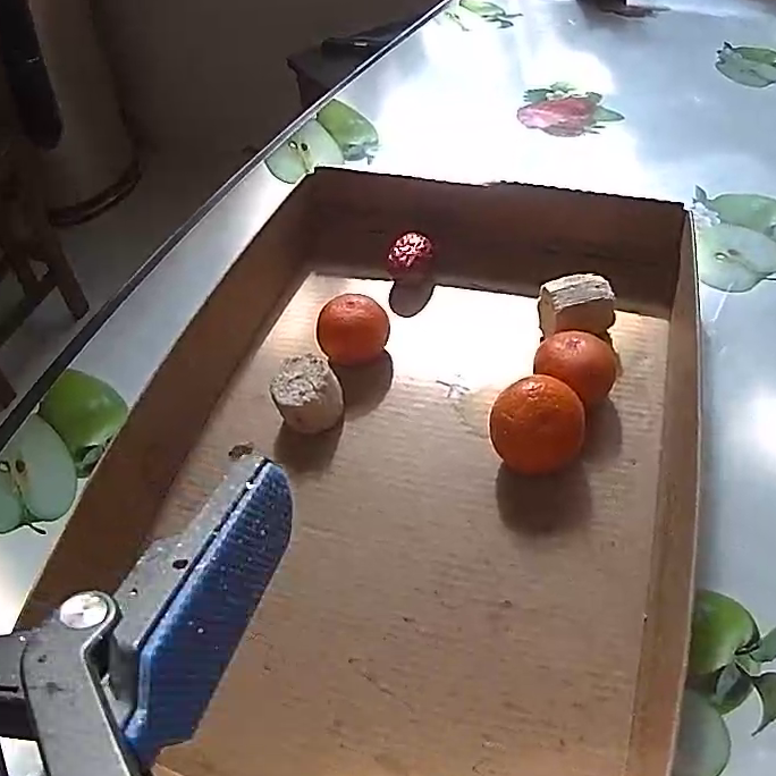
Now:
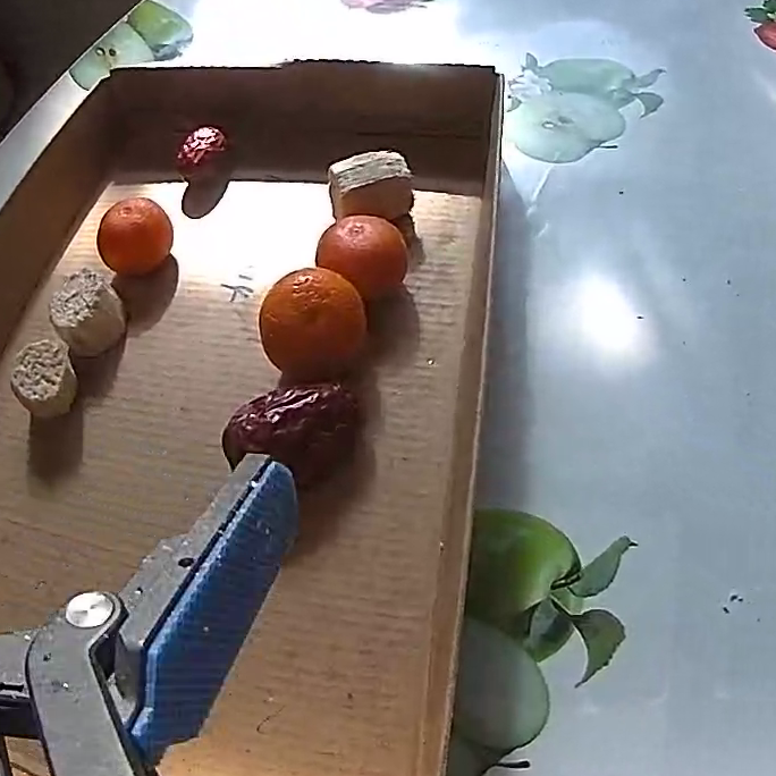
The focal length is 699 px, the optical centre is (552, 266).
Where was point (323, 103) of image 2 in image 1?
[520, 222]
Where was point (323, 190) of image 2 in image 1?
[531, 303]
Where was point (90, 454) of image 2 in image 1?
[313, 525]
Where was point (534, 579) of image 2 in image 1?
[722, 646]
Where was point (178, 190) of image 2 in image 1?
[384, 288]
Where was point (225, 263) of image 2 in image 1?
[435, 361]
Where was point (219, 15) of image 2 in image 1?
[402, 121]
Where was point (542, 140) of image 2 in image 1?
[717, 270]
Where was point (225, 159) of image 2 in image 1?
[430, 264]
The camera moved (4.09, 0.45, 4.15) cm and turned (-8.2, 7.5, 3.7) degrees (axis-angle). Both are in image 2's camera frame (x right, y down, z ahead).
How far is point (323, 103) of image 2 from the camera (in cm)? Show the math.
Same point in image 1: (520, 222)
Lens distortion: too large to triangulate
Estimated depth ≈ 30.0 cm
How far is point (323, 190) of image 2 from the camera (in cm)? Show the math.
Same point in image 1: (531, 303)
Lens distortion: too large to triangulate
Estimated depth ≈ 28.3 cm
